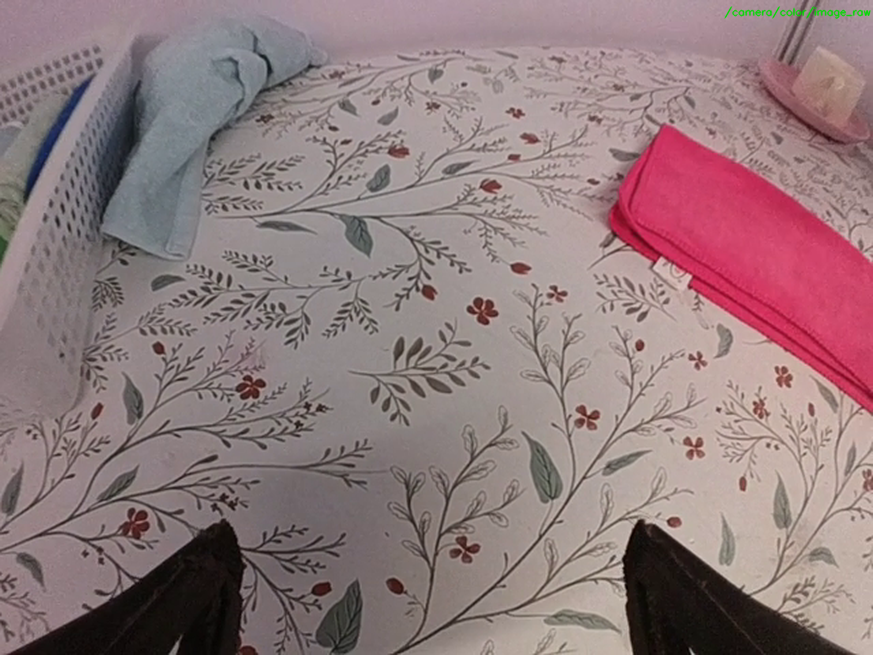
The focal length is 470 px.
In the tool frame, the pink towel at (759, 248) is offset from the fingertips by 237 millimeters to the right, 14 millimeters up and 214 millimeters forward.
